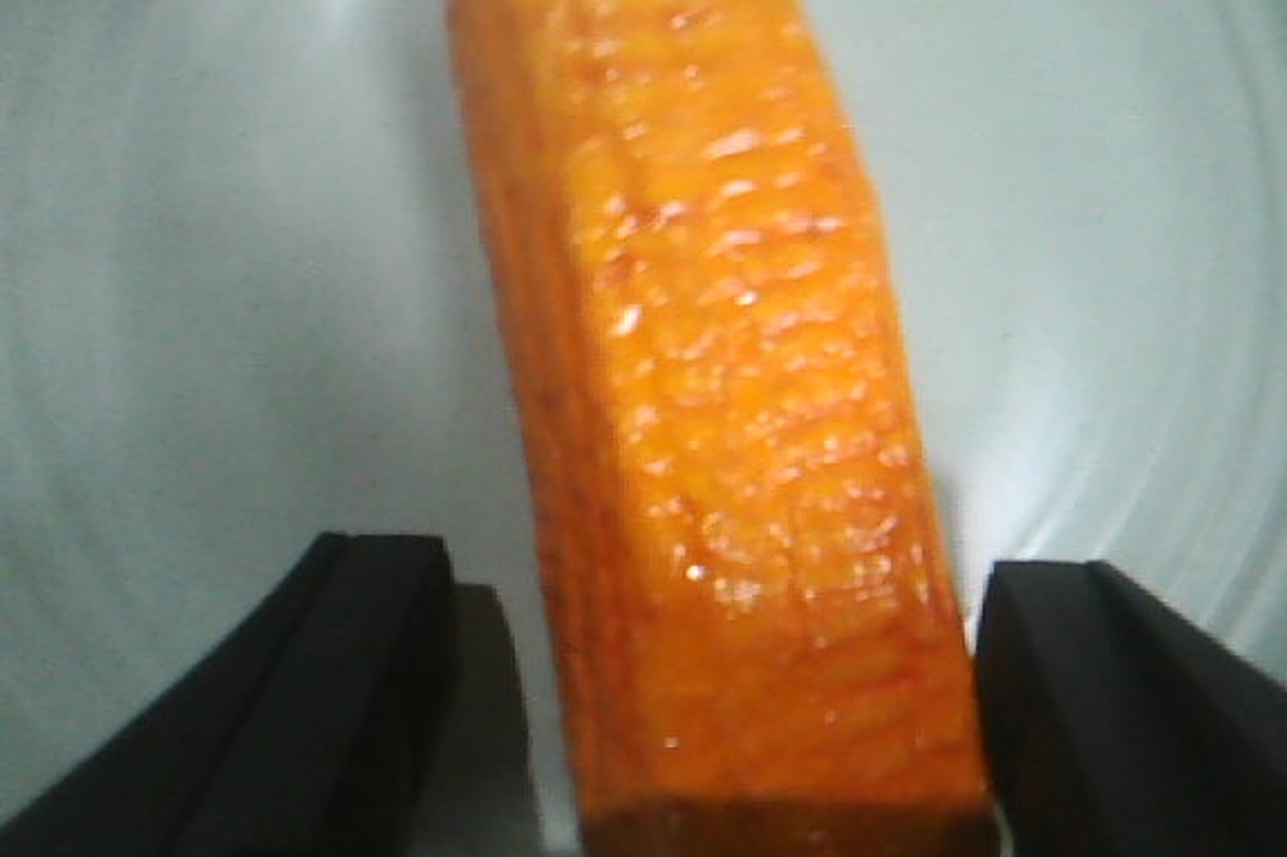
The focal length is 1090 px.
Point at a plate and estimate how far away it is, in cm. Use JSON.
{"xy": [1187, 222], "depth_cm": 14.6}
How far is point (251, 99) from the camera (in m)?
0.130
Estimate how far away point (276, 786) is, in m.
0.076
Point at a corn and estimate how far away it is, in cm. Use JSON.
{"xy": [717, 448], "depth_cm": 9.9}
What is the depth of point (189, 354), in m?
0.129
